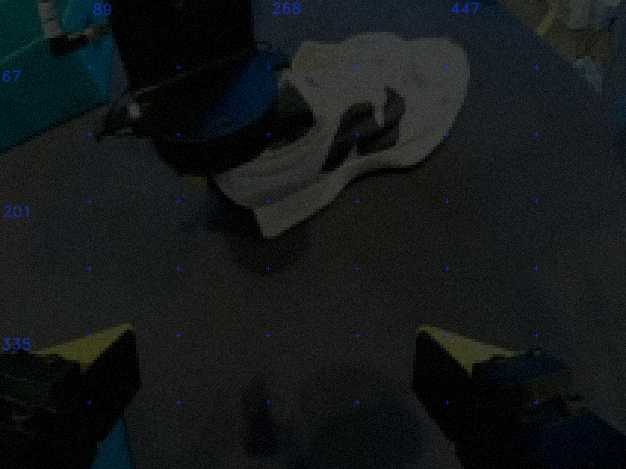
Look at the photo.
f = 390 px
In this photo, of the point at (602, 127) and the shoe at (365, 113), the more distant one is the point at (602, 127).
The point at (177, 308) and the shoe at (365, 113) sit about 9.3 inches from each other.
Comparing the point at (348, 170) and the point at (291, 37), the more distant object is the point at (291, 37).
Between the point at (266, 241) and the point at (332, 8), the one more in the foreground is the point at (266, 241).
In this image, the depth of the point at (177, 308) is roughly 13.0 inches.
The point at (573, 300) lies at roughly 11.5 inches from the camera.
